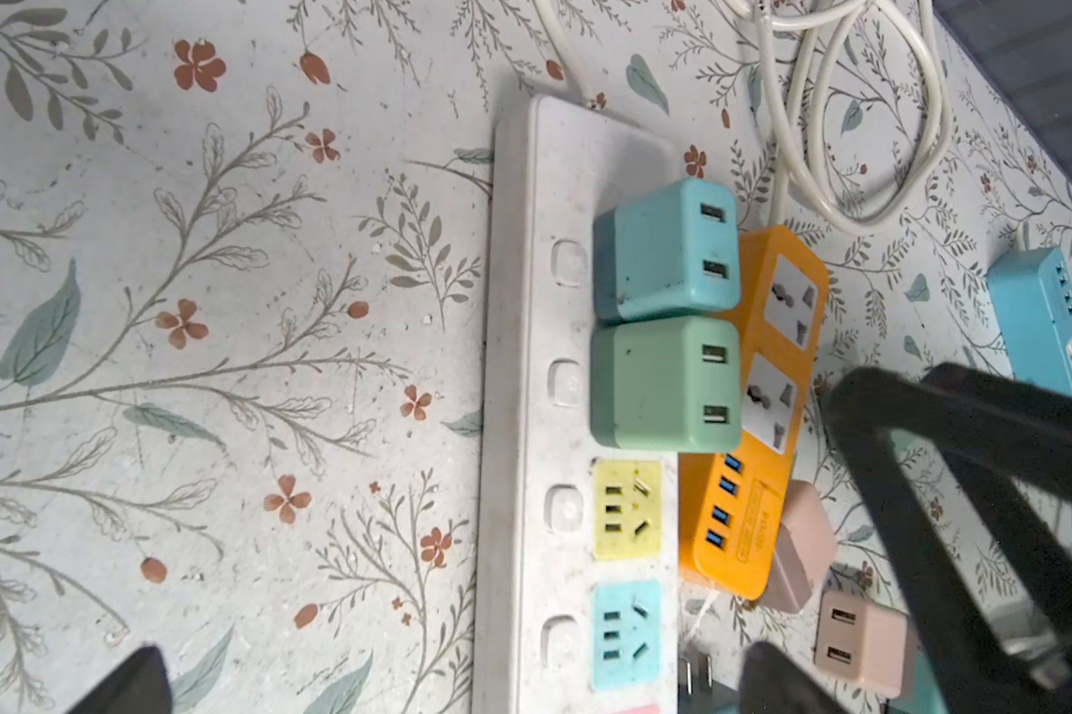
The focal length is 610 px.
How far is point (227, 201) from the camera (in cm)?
20.0
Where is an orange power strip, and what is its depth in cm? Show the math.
Location: (733, 487)
Edge pixels: (709, 584), (788, 228)
Apparent size = √((788 − 709)² + (584 − 228)²) = 365 px
Real size ≈ 16.0 cm
Distance from the camera = focal length × real size / apparent size = 610 × 16.0 / 365 = 26.7 cm
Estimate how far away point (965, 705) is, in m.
0.123
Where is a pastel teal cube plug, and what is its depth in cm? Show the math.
Location: (666, 370)
Edge pixels: (590, 385), (741, 385)
Apparent size = 741 − 590 = 151 px
Real size ≈ 4.9 cm
Distance from the camera = focal length × real size / apparent size = 610 × 4.9 / 151 = 19.8 cm
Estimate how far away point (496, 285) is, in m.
0.233
